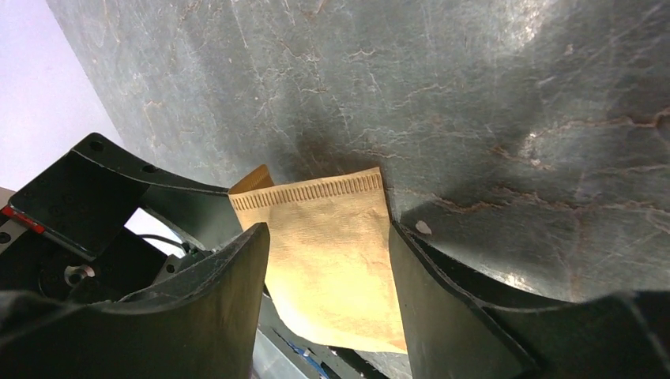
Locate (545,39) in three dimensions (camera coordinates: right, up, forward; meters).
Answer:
(0.049, 0.035, 0.078)

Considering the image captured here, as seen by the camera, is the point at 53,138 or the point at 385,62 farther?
the point at 53,138

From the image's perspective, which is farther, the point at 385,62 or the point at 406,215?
the point at 406,215

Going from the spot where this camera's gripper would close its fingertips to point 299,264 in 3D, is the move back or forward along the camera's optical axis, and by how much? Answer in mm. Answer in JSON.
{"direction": "forward", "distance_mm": 20}

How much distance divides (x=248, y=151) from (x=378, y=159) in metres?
0.12

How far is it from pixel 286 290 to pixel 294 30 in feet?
0.41

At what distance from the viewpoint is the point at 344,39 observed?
121 mm

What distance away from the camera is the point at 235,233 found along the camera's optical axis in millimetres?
216

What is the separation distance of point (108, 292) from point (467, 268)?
0.19 metres

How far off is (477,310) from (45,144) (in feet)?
2.46

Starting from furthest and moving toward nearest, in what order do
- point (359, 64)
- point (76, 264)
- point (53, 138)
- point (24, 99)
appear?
point (53, 138) → point (24, 99) → point (76, 264) → point (359, 64)

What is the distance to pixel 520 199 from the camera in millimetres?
101

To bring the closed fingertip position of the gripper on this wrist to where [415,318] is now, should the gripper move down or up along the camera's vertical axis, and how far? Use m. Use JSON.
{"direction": "down", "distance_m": 0.022}

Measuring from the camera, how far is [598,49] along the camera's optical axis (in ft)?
0.23

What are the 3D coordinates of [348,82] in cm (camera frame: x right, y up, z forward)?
(0.6, 4.1, 13.0)

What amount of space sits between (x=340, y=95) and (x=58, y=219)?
0.17m

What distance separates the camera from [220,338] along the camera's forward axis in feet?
0.27

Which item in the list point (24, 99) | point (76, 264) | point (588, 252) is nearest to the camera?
point (588, 252)

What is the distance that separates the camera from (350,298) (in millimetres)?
173

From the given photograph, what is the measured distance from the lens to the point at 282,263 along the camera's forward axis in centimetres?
17.1

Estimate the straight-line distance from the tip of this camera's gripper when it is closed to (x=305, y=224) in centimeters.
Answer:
1.3

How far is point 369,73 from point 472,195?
0.06m

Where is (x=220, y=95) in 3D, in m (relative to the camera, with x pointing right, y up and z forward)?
(-0.073, 0.061, 0.218)

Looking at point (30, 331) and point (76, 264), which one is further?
point (76, 264)

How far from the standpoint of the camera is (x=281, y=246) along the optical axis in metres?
0.17

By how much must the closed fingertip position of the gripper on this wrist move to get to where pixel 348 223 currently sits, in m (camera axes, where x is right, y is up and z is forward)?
(0.008, 0.003, 0.003)

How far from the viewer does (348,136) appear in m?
0.14
